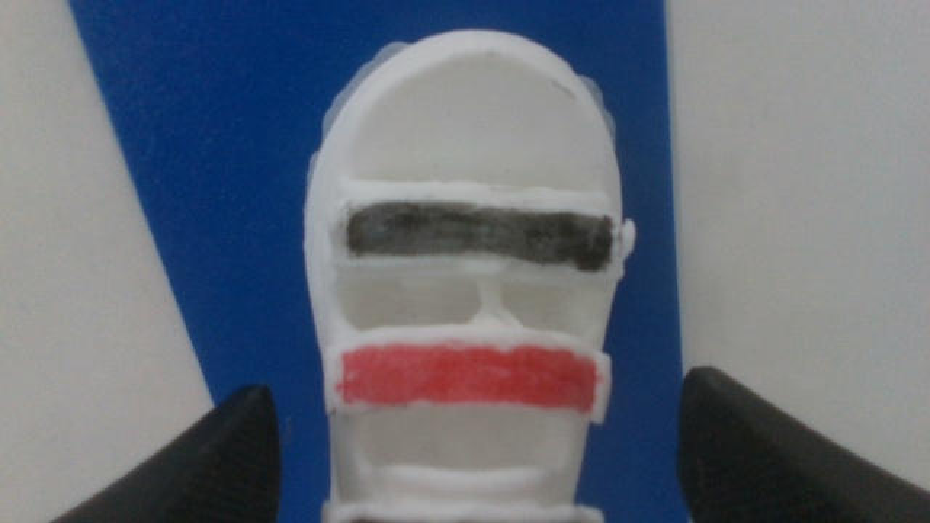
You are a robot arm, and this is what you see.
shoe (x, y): (468, 304)
